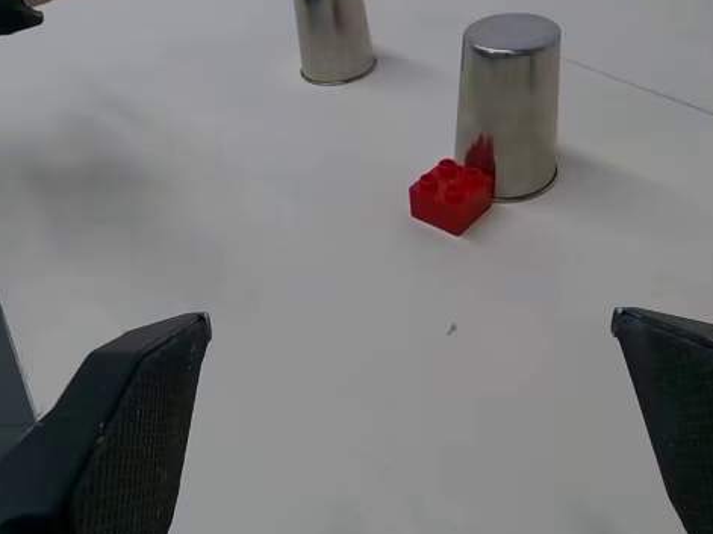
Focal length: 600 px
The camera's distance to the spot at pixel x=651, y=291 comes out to 246 millimetres.
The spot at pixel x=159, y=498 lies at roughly 77 millimetres from the camera.
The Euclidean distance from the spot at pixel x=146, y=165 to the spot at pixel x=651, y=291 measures 293 millimetres.
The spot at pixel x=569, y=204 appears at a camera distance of 292 millimetres.
